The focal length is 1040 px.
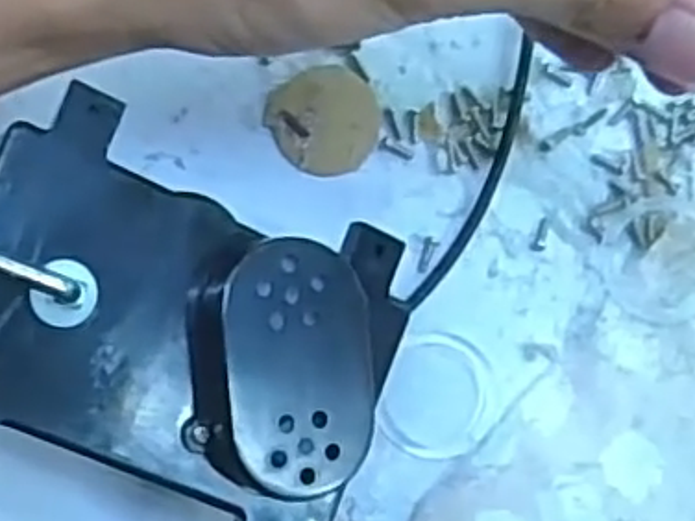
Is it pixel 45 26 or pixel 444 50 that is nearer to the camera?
pixel 45 26

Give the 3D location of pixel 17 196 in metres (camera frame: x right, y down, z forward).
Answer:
(-0.068, -0.013, 0.209)

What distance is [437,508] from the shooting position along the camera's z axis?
0.906 feet

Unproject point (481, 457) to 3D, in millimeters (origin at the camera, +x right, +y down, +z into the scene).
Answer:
(34, 52, 281)

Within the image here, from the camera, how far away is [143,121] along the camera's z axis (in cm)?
26.8

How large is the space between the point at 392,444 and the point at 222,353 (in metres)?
0.08

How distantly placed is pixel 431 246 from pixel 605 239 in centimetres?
4.9

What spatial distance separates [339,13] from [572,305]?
12.9 cm

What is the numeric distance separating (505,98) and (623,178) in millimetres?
40

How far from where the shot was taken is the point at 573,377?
0.953 ft

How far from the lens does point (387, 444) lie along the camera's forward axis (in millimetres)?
277

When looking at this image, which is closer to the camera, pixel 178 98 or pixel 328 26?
pixel 328 26

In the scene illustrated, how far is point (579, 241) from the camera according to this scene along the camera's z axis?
29.9 cm

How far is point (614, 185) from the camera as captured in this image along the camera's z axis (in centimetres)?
30.4

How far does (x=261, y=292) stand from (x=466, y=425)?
0.09m

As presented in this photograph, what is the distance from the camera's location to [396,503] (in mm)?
275

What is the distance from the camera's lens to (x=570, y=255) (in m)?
0.30

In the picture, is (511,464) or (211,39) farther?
(511,464)

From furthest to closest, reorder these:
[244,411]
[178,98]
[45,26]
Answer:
1. [178,98]
2. [244,411]
3. [45,26]

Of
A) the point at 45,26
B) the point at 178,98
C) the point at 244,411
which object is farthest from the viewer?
the point at 178,98

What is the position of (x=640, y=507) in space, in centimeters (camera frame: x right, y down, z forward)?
(7.5, 6.5, 28.5)

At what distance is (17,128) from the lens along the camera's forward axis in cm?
20.9

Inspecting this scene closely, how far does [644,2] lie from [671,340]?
0.12m
